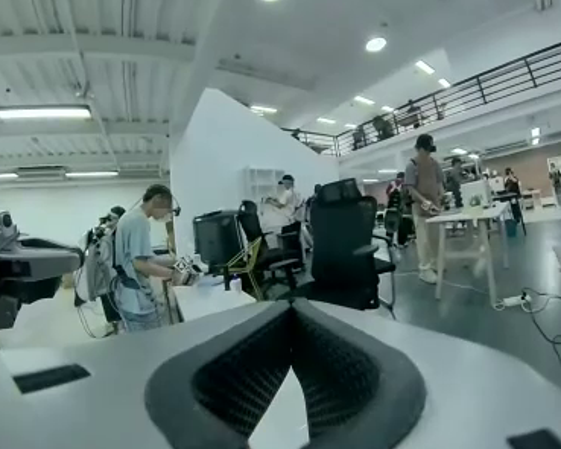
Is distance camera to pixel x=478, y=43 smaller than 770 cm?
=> yes
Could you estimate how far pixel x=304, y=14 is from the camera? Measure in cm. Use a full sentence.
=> Pixel x=304, y=14 lies at roughly 410 cm from the camera.
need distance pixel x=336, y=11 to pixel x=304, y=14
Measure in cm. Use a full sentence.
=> The estimated distance from pixel x=304, y=14 to pixel x=336, y=11 is 80 cm.
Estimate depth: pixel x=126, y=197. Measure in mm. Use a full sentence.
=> The range from the camera to pixel x=126, y=197 is 4657 mm.
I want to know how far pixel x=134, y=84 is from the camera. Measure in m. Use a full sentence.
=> The range from the camera to pixel x=134, y=84 is 2.06 m.
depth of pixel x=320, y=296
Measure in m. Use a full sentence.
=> The range from the camera to pixel x=320, y=296 is 1.31 m.
